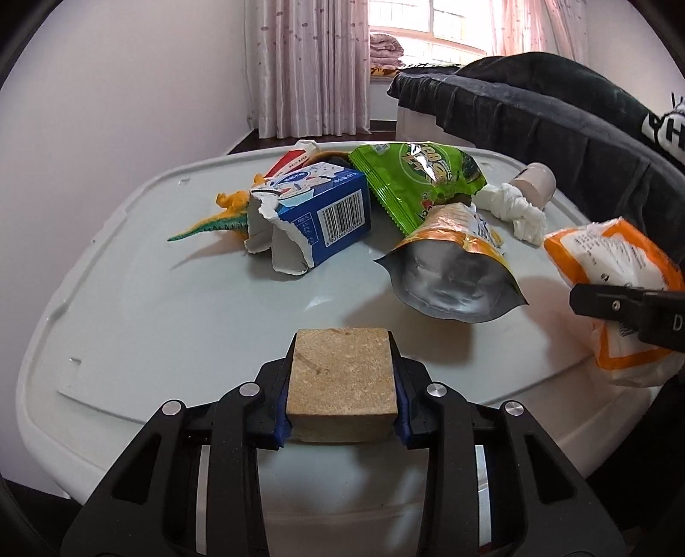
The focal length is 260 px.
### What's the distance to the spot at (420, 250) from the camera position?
about 108 mm

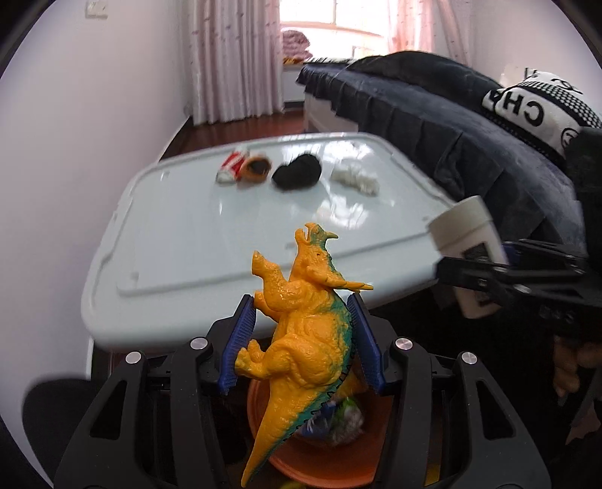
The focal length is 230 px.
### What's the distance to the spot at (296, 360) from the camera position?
about 75 mm

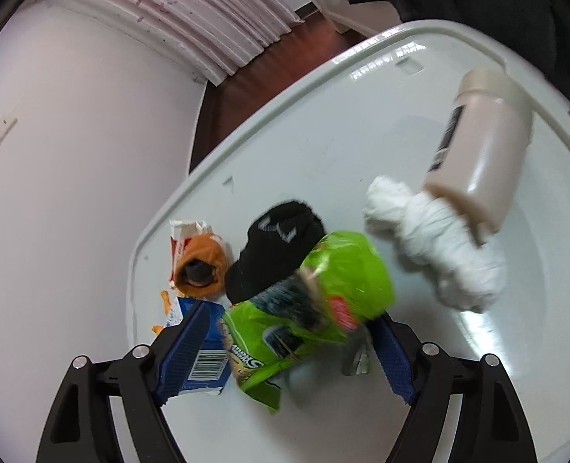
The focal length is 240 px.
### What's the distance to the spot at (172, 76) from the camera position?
about 1215 mm

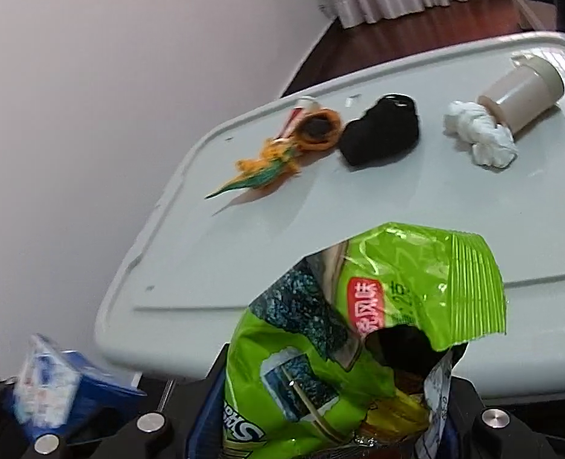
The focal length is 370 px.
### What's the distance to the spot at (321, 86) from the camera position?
about 546 mm

